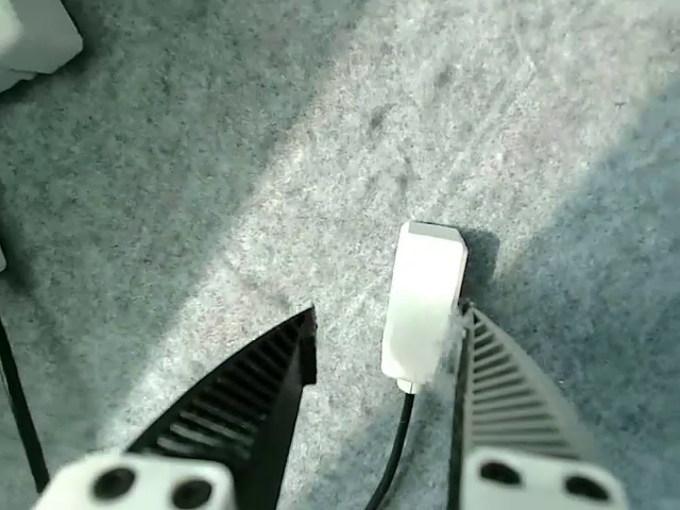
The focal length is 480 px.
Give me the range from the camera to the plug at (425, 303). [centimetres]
15.2 centimetres

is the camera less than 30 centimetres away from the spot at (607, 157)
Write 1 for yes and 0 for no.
1

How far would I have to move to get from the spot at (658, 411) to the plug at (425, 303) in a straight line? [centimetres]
10.2 centimetres

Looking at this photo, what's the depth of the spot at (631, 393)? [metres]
0.176 metres

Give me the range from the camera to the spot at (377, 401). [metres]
0.188 metres

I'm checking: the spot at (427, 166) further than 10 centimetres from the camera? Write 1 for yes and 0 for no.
1

